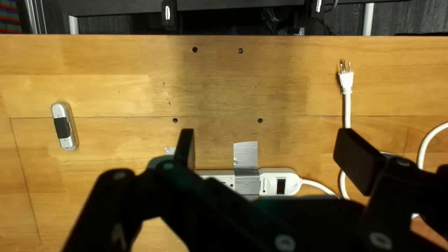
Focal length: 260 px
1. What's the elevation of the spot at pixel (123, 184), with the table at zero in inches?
15.1 inches
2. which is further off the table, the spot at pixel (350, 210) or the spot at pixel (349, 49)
The spot at pixel (350, 210)
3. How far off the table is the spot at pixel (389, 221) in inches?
16.1 inches
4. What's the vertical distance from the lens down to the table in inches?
18.7 inches
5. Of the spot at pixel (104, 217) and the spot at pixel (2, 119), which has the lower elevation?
The spot at pixel (2, 119)
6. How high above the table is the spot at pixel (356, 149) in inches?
13.6 inches
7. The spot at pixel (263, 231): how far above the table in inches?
16.3 inches
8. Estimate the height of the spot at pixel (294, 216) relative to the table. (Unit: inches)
15.7 inches
